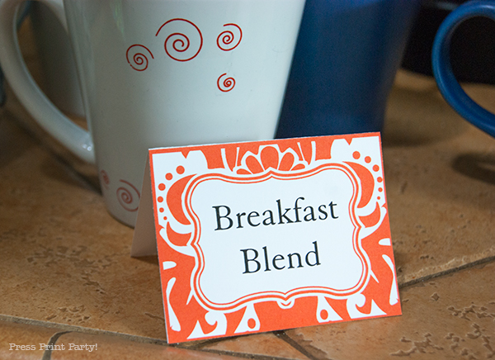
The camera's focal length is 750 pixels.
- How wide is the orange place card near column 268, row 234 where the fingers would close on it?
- 9.6 centimeters
